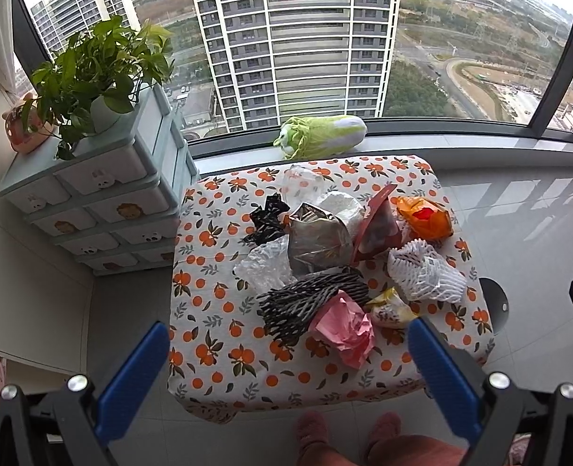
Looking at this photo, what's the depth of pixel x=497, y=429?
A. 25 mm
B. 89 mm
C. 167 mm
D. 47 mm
D. 47 mm
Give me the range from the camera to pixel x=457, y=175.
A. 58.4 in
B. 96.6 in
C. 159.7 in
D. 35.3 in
A. 58.4 in
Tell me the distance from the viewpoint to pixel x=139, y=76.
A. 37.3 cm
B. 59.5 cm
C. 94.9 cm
B. 59.5 cm
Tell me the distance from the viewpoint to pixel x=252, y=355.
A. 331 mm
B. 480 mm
B. 480 mm
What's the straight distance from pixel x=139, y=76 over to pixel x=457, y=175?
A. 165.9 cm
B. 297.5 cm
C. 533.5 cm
A. 165.9 cm
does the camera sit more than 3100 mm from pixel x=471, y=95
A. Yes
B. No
B. No
